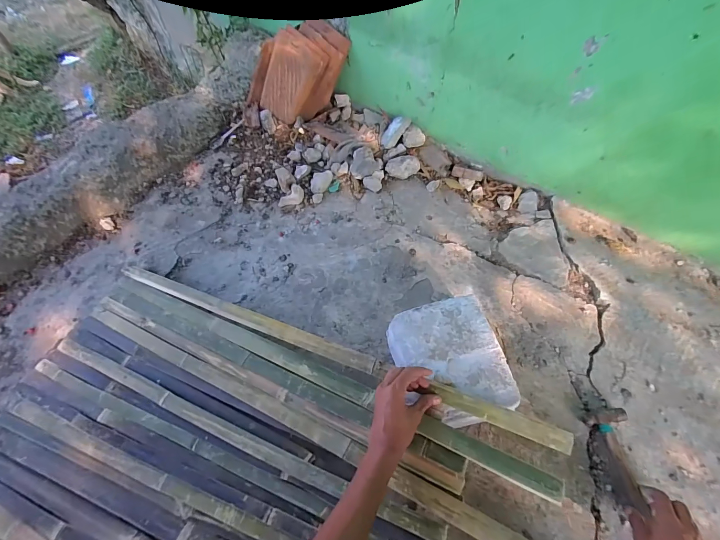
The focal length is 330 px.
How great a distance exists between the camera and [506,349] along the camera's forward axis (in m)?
0.732

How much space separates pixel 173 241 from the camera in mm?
960

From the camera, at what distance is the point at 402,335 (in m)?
0.658

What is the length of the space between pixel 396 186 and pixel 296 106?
0.454m

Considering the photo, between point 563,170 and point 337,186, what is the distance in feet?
2.077

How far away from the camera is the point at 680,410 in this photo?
0.648 metres

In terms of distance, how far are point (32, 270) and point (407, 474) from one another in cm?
109.9

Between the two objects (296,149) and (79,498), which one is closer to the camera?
(79,498)

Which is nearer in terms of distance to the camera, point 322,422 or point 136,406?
point 322,422

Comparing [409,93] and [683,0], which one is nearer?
[683,0]

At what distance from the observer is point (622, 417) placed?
2.057 feet

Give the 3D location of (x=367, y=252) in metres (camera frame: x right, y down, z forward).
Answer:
(0.020, -0.047, 0.906)

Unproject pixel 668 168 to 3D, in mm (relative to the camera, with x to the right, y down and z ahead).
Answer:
(672, -221, 729)

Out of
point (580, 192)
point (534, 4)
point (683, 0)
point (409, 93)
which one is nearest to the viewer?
point (683, 0)

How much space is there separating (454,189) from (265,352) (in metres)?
0.726

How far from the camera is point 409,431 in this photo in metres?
0.514

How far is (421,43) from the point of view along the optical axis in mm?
928

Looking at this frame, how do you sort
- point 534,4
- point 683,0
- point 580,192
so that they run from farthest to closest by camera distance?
point 580,192, point 534,4, point 683,0

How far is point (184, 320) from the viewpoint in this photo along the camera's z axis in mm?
755

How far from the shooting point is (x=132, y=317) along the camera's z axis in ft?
2.576

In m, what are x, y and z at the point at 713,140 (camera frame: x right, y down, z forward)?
(0.684, -0.252, 0.648)

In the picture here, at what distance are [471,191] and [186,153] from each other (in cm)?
95.5

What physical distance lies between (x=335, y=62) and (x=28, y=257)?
1075 mm
